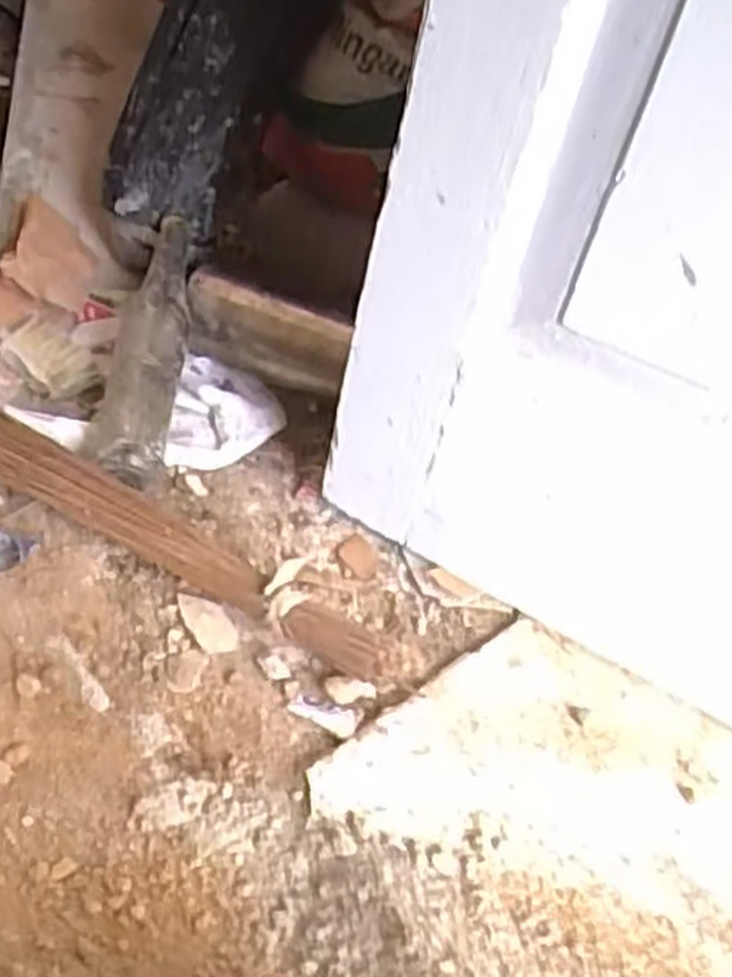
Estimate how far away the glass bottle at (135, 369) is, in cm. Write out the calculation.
Edges: (172, 215), (126, 484)
Physical size ~ 23.0 cm
Apparent size = sqrt((172 - 126)**2 + (484 - 215)**2) = 273 px
Focal length ~ 980 px
Depth = focal length * physical size / apparent size = 980 * 23.0 / 273 = 82.6 cm
